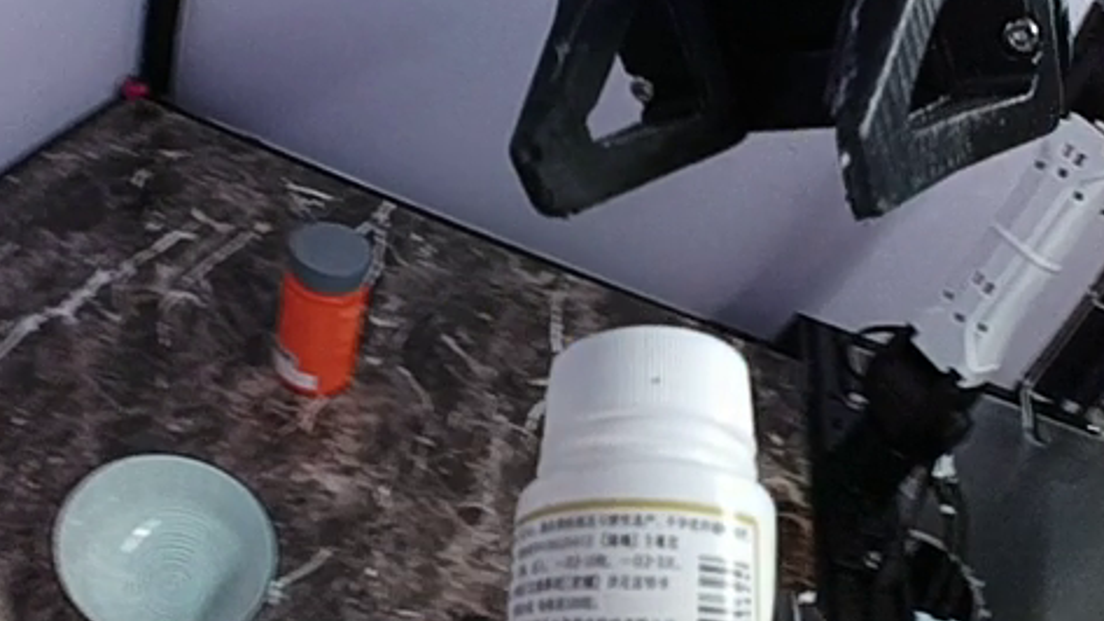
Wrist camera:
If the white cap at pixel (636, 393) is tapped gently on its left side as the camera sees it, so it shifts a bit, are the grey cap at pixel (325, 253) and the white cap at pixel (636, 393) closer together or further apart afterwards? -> further apart
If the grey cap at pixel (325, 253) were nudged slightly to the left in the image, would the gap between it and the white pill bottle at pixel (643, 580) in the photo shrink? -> no
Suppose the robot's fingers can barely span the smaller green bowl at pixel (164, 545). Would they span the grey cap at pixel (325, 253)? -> yes
